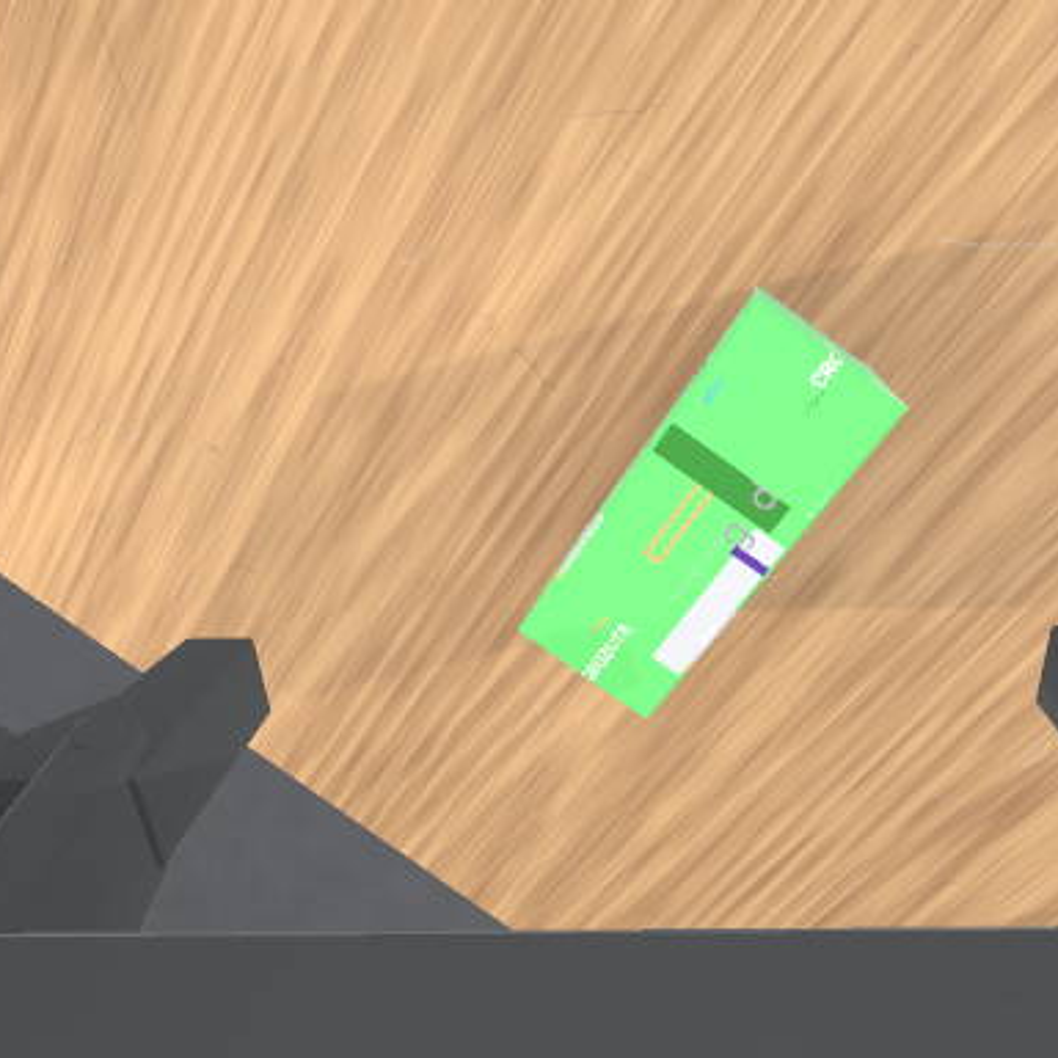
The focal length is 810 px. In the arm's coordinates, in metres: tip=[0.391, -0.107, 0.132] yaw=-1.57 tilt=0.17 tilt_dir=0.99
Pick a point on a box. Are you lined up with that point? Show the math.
Box: pixel (712, 502)
Where the gripper would land: (678, 561)
Offset right in the picture ≈ 0.006 m
Offset up in the picture ≈ 0.011 m
Picture right, in the arm's axes = (cos(yaw), sin(yaw)) = (cos(-1.57), sin(-1.57)) = (0.001, -1.000)
Picture up, in the arm's axes = (-sin(yaw), cos(yaw)) = (1.000, 0.001)
Move = offset right × picture right + offset up × picture up = 0.006 × (0.001, -1.000) + 0.011 × (1.000, 0.001) = (0.011, -0.006) m
New position = tip + move = (0.391, -0.107) + (0.011, -0.006) = (0.402, -0.113) m
Distance to move = √(0.011² + (-0.006)²) = 0.013 m
Lined up (within 0.02 m)? 0.013 < 0.02, so yes
